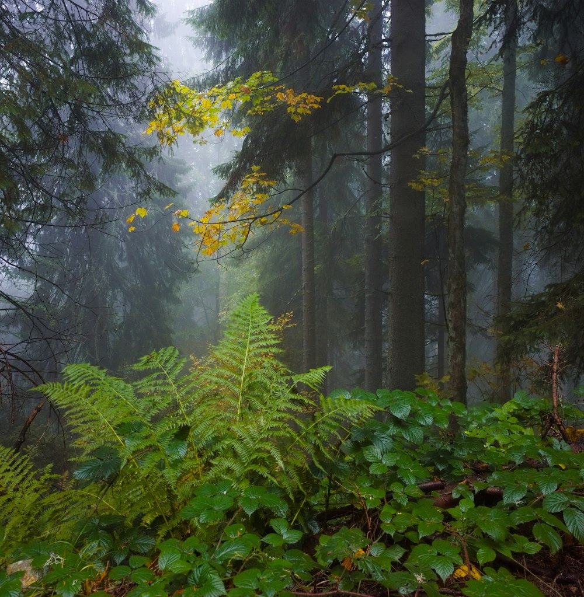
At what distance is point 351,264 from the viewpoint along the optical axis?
13.1 metres

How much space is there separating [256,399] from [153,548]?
0.67 m

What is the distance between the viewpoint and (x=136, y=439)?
1.54 metres

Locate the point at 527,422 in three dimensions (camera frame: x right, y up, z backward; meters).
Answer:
(1.29, -0.68, -2.34)

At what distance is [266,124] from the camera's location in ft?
23.7

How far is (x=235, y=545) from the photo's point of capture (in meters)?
1.24

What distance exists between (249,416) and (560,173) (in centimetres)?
508

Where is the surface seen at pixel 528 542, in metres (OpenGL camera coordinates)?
(0.77, -0.79, -1.39)

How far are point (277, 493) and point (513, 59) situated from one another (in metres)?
12.3

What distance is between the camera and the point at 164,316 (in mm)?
16938

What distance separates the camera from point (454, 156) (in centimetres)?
438

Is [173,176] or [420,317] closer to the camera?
[420,317]

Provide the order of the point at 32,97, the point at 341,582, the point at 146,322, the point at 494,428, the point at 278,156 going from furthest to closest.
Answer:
1. the point at 146,322
2. the point at 278,156
3. the point at 32,97
4. the point at 494,428
5. the point at 341,582

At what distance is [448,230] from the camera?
4.41m

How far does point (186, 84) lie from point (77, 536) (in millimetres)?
11111

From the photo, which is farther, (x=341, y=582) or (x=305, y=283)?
(x=305, y=283)

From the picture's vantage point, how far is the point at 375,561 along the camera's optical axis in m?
1.30

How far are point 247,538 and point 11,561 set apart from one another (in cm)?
98

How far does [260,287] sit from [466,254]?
7116 millimetres

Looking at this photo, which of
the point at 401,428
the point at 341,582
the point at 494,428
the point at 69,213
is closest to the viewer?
the point at 341,582

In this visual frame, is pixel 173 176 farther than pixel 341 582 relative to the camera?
Yes

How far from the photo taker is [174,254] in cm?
1733

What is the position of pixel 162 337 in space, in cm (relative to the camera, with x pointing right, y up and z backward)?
(-485, -145, -1603)
